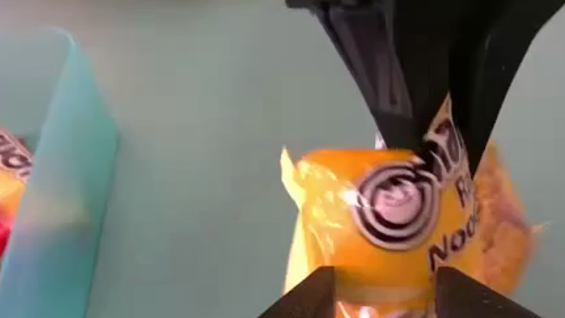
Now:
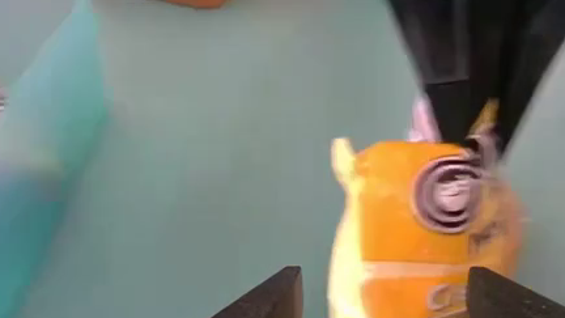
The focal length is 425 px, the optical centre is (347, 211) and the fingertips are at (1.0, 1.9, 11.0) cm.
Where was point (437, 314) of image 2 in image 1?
out of view
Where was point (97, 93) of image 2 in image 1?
[105, 127]
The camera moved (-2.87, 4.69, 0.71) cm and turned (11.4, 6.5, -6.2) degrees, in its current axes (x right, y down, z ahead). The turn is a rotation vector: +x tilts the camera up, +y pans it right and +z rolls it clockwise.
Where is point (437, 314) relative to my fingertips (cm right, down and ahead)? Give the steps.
Match in image 1: out of view, so can't triangulate
Estimated depth ~ 12.3 cm
Right of the camera = (x - centre x) * depth / focal length = (437 - 347) * 12.3 / 425 = 2.6 cm
Down from the camera = (y - centre y) * depth / focal length = (314 - 211) * 12.3 / 425 = 3.0 cm
Offset = (right, down, depth) - fingertips = (2.6, 3.0, 12.3) - (1.0, 1.9, 11.0) = (1.6, 1.1, 1.3) cm
Would the fingertips close on that exact spot? maybe
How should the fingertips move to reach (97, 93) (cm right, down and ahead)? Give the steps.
Match in image 1: (105, 127)
Lens distortion: small
With the camera's turn undone = (105, 127) rotated by (-11.4, -6.5, 6.2) degrees = (51, 180)
Shift in y = 180 - 93 = 87 px
Pixels from centre = 180 - 211 = -31 px
Depth = (focal length * move down - pixels from centre * move ahead) / shift = (425 * 4.69 - (-31) * 0.71) / 87 = (1993.25 - (-22.01)) / 87 = 2015.26 / 87 = 23.2 cm
Right of the camera ~ -13.9 cm
Down from the camera ~ -6.5 cm
Offset = (right, down, depth) - fingertips = (-13.9, -6.5, 23.2) - (1.0, 1.9, 11.0) = (-14.9, -8.4, 12.2) cm
Would the fingertips close on that exact spot? no
